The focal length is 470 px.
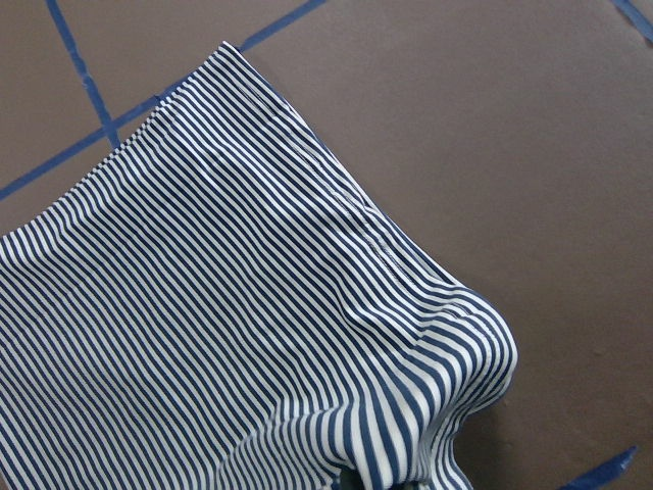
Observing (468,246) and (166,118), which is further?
(166,118)

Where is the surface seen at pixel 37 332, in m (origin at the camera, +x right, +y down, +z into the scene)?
(-0.224, 0.068, 0.363)

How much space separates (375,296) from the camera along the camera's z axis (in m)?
0.316

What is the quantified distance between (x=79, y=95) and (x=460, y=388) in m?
0.396

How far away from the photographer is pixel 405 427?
0.246m

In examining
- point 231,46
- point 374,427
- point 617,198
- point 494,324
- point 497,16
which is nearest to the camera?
point 374,427

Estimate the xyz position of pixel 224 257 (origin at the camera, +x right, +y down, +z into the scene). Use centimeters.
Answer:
(-7.6, 1.1, 34.9)

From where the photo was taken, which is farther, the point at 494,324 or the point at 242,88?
the point at 242,88

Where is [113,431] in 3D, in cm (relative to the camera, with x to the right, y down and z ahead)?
(-15.1, 13.2, 33.2)

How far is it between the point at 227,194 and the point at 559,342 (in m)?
0.253

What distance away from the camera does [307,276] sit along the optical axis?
13.07 inches

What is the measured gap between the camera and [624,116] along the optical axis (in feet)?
1.083

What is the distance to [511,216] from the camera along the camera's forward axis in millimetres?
327

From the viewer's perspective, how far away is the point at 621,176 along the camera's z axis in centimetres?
32.1

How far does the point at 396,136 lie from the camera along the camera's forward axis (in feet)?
1.167

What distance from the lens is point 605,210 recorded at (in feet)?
1.043

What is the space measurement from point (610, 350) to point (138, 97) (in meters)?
0.408

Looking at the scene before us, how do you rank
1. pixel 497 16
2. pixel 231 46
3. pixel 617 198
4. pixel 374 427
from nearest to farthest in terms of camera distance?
pixel 374 427, pixel 617 198, pixel 497 16, pixel 231 46

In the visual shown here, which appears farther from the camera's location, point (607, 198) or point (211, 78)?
point (211, 78)

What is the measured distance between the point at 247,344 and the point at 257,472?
83mm

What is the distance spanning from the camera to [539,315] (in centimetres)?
30.9

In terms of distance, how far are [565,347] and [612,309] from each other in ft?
0.128

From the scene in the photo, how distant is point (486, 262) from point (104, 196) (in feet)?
0.985
